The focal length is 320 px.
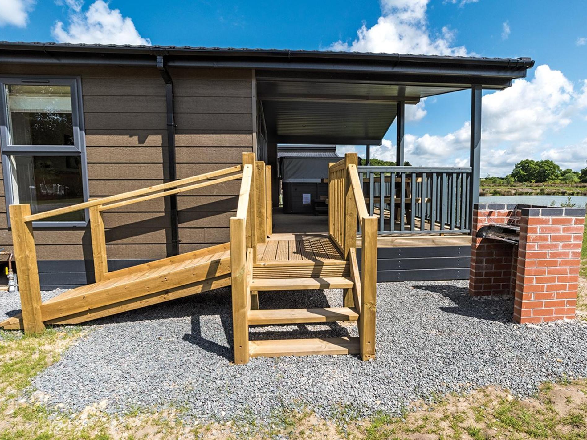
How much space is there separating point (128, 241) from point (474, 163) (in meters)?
4.63

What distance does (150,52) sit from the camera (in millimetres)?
3553

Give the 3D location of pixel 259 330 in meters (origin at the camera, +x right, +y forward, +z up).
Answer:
(-0.31, 2.91, -1.01)

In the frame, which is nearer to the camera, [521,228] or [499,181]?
[521,228]

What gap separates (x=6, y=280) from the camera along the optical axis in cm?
444

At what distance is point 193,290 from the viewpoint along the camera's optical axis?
3.06 m

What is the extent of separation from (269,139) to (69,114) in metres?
5.23

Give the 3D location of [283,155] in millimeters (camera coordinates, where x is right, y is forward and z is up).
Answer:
(-260, 8225, 1659)

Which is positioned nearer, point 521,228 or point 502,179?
point 521,228

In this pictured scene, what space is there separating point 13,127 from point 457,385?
5270mm

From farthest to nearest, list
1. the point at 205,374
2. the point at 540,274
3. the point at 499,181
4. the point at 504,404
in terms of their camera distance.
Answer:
the point at 499,181
the point at 540,274
the point at 205,374
the point at 504,404

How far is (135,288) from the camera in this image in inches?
118

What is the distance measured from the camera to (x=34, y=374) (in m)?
2.26

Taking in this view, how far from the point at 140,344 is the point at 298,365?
136cm

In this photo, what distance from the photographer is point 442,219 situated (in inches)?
165

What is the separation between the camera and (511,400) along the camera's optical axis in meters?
1.86

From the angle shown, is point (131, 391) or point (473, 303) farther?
point (473, 303)

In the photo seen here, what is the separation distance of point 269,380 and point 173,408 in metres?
0.59

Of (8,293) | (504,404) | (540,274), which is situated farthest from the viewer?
(8,293)

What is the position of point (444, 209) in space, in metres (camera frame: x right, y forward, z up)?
(2.01, 4.18, 0.14)

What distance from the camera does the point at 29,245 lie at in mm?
2842

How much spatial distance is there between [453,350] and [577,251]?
160 centimetres

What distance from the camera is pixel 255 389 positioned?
2.01m
